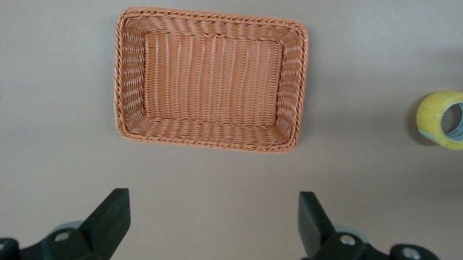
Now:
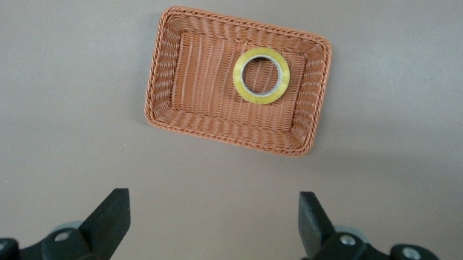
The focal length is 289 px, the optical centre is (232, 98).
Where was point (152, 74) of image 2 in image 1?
[118, 85]
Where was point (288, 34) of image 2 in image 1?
[259, 23]
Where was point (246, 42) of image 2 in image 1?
[215, 36]
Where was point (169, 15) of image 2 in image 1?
[125, 18]
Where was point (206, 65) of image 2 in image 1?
[177, 65]
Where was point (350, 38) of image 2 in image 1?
[328, 17]
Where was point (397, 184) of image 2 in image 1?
[394, 165]
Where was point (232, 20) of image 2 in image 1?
[195, 15]
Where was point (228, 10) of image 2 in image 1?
[192, 3]
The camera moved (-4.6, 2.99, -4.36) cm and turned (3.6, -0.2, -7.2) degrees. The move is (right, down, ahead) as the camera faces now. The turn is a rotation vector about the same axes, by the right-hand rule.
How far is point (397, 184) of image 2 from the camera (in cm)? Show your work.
In image 1: (394, 165)
Lens distortion: small
Corrected for the turn = (394, 165) rotated by (-3.6, 0.2, 7.2) degrees = (387, 205)
Disparity in y = 205 − 184 = 21 px
Pixels from centre = 205 − 98 = 107 px
Depth = (focal length × move down − pixels from centre × move ahead) ÷ disparity = (289 × 2.99 − 107 × (-4.36)) ÷ 21 = (864.11 − (-466.52)) ÷ 21 = 1330.63 ÷ 21 = 63.4 cm
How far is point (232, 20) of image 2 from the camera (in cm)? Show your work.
In image 1: (195, 15)
Lens distortion: small
Corrected for the turn = (195, 15) rotated by (-3.6, 0.2, 7.2) degrees = (206, 30)
Disparity in x = 206 − 232 = -26 px
Pixels from centre = 206 − 232 = -26 px
Depth = (focal length × move right − pixels from centre × move ahead) ÷ disparity = (289 × (-4.6) − (-26) × (-4.36)) ÷ (-26) = (-1329.4 − 113.36) ÷ (-26) = -1442.76 ÷ (-26) = 55.5 cm
